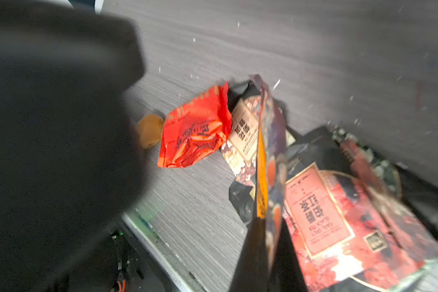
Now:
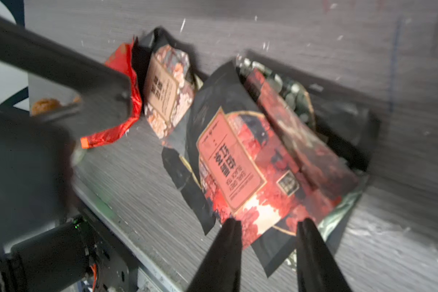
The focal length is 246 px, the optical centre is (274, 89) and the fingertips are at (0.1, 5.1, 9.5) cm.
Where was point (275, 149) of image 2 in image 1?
[366, 210]
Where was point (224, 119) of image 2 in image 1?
[316, 174]
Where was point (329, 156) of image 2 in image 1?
[416, 225]
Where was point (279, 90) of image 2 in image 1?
[370, 161]
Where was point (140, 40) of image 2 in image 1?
[231, 86]
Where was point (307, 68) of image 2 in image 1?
[394, 148]
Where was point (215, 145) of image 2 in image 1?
[303, 193]
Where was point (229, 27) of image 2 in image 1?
[323, 98]
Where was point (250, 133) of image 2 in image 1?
[343, 191]
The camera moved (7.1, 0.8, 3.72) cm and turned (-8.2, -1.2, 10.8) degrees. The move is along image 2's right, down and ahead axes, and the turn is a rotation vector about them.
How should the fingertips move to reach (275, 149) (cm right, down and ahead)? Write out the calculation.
Match in image 1: (366, 210)
Lens distortion: small
Corrected for the turn = (366, 210) rotated by (8.2, 1.2, -10.8) degrees = (384, 151)
Disparity in x = 384 - 275 = 109 px
Pixels from centre = 384 - 274 = 110 px
Depth = (focal length * move right - pixels from centre * move ahead) / disparity = (246 * 7.1 - 110 * 3.72) / 109 = (1746.6 - 409.2) / 109 = 1337.4 / 109 = 12.3 cm
Right of the camera ~ 0.1 cm
Down from the camera ~ 2.8 cm
Offset = (right, down, depth) - fingertips = (0.1, 2.8, 12.3) - (0.1, 5.1, 9.5) = (0.0, -2.3, 2.8) cm
Between the fingers? no
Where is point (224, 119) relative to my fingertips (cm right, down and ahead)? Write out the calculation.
Match in image 1: (316, 174)
Lens distortion: small
Corrected for the turn = (316, 174) rotated by (8.2, 1.2, -10.8) degrees = (331, 127)
Disparity in x = 331 - 224 = 107 px
Pixels from centre = 331 - 274 = 57 px
Depth = (focal length * move right - pixels from centre * move ahead) / disparity = (246 * 7.1 - 57 * 3.72) / 107 = (1746.6 - 212.04) / 107 = 1534.56 / 107 = 14.3 cm
Right of the camera = (x - centre x) * depth / focal length = (224 - 274) * 14.3 / 246 = -2.9 cm
Down from the camera = (y - centre y) * depth / focal length = (119 - 89) * 14.3 / 246 = 1.7 cm
Offset = (right, down, depth) - fingertips = (-2.9, 1.7, 14.3) - (0.1, 5.1, 9.5) = (-3.0, -3.4, 4.8) cm
Between the fingers? no
